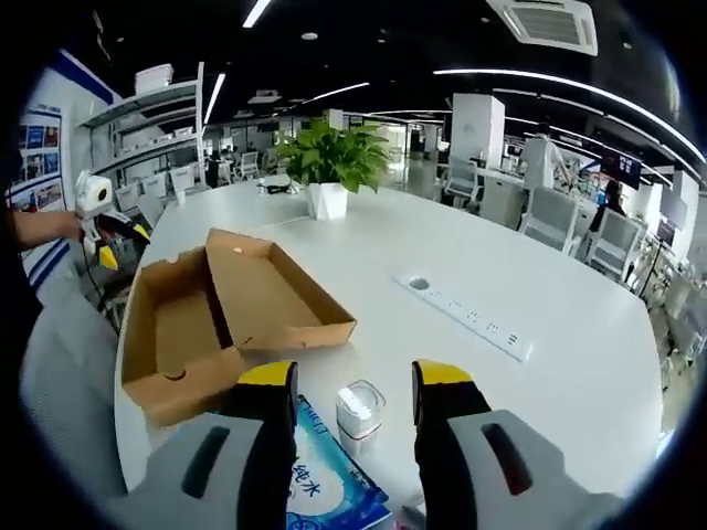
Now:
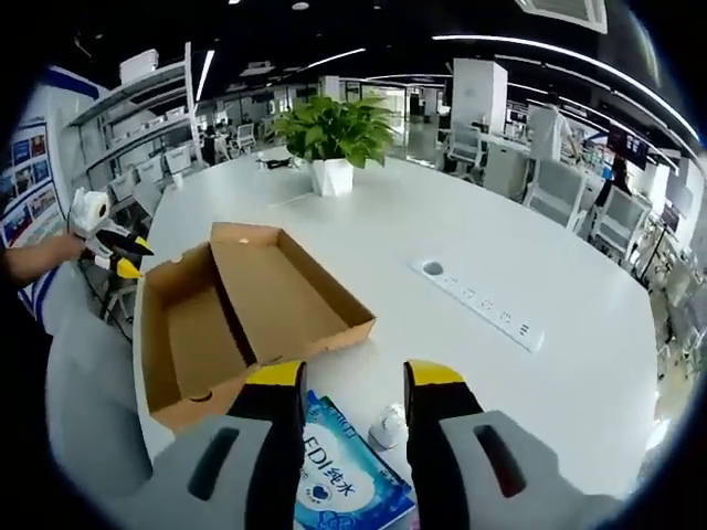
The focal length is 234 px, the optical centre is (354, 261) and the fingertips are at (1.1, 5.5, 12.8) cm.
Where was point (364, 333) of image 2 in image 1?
[344, 336]
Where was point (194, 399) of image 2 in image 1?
[169, 377]
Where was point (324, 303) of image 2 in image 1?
[310, 312]
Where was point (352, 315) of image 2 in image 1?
[334, 319]
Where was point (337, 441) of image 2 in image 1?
[307, 436]
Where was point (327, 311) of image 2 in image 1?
[312, 319]
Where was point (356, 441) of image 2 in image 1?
[327, 438]
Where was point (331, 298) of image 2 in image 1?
[317, 307]
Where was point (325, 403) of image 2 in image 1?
[300, 401]
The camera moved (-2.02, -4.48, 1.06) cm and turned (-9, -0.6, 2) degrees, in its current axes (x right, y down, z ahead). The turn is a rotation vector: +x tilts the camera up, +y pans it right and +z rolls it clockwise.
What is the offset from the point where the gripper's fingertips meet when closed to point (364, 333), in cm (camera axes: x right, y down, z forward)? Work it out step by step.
Match in image 1: (344, 336)
Lens distortion: small
With the camera's turn undone = (344, 336) rotated by (9, 0.6, -2) degrees = (349, 297)
Shift in y = 297 - 333 = -36 px
Pixels from centre = 297 - 261 = 36 px
Depth = (focal length * move down - pixels from centre * move ahead) / shift = (234 * (-4.48) - 36 * 1.06) / (-36) = (-1048.32 - 38.16) / (-36) = -1086.48 / (-36) = 30.2 cm
Right of the camera: about 1.3 cm
Down from the camera: about 9.8 cm
From the fingertips = (right, down, depth) - fingertips = (1.3, 9.8, 30.2) - (1.1, 5.5, 12.8) = (0.2, 4.3, 17.4) cm
Between the fingers? no
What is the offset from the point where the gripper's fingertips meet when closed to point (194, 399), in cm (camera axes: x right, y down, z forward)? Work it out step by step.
Match in image 1: (169, 377)
Lens distortion: too large to triangulate
Estimated depth: about 16.4 cm
Right of the camera: about -16.2 cm
Down from the camera: about 14.1 cm
From the fingertips = (right, down, depth) - fingertips = (-16.2, 14.1, 16.4) - (1.1, 5.5, 12.8) = (-17.3, 8.6, 3.6) cm
Between the fingers? no
